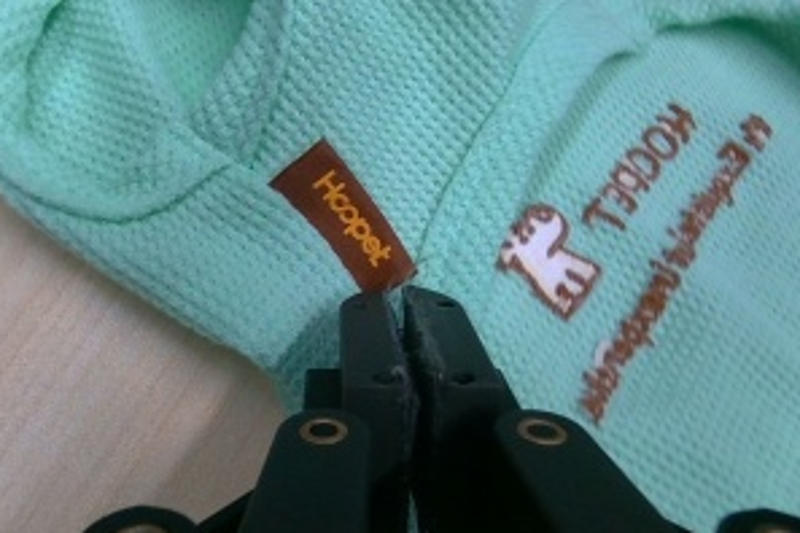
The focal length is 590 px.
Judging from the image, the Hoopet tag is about 27 millimeters long.
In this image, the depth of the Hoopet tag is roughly 100 millimeters.
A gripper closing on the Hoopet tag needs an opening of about 11 millimeters.
